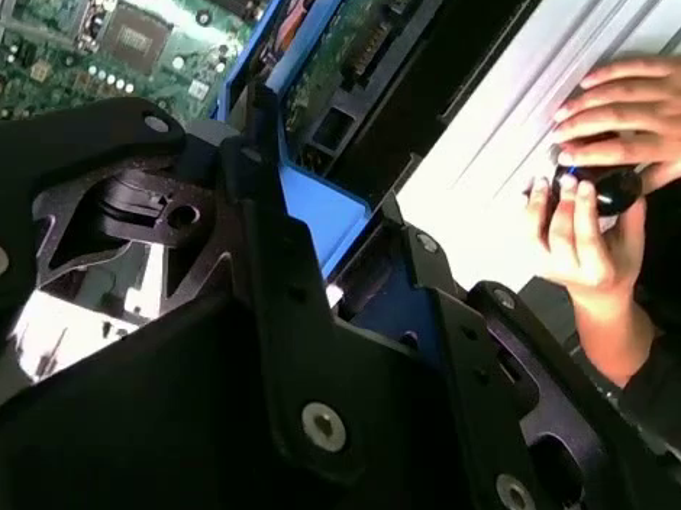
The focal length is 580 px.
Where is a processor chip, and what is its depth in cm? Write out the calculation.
Pixel: (135, 38)
Edges: (109, 26), (161, 52)
Size in the image = sqrt((161 - 109)^2 + (52 - 26)^2) = 58 px
True size: about 4.1 cm
Distance = focal length * true size / size in the image = 580 * 4.1 / 58 = 41.0 cm
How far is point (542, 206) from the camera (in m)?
0.491
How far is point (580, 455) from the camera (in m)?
0.091
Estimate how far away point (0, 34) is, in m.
0.416
